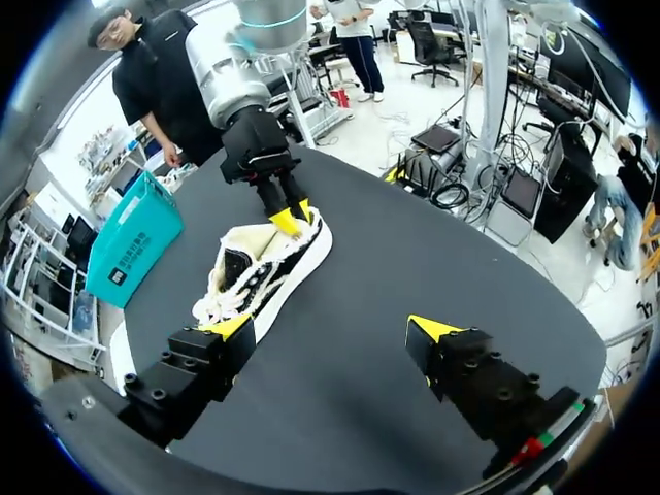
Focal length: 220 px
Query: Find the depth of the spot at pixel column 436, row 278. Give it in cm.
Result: 26.3
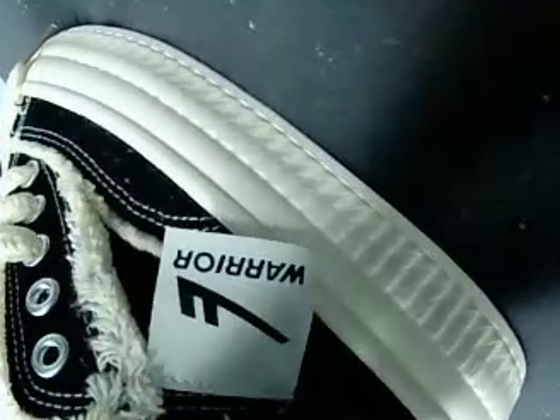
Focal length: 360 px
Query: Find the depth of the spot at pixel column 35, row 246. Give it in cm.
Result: 8.8
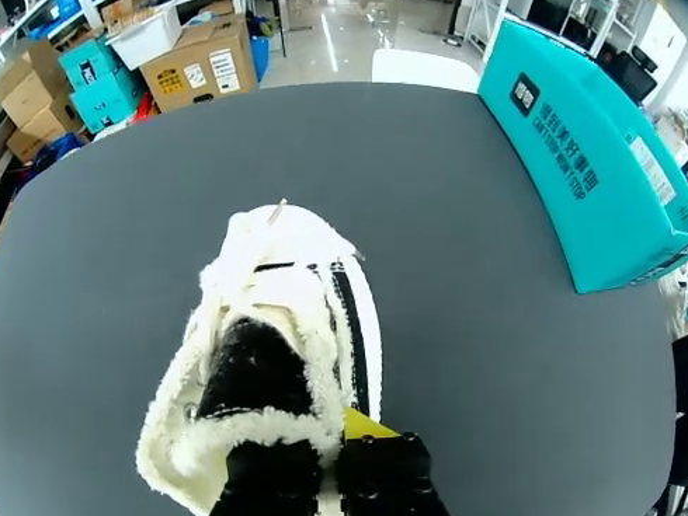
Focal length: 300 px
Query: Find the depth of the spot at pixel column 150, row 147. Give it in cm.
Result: 32.0
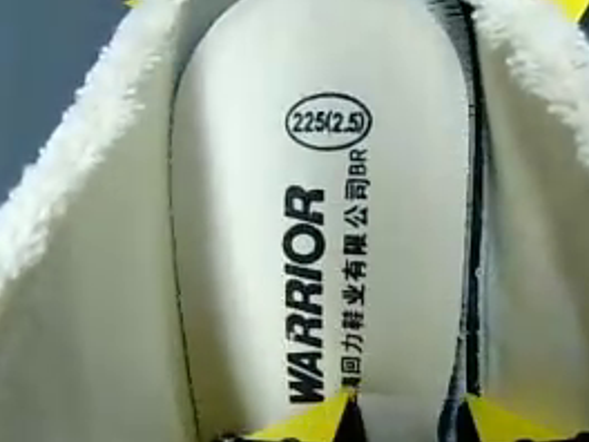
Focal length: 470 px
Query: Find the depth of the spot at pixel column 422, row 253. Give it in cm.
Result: 8.7
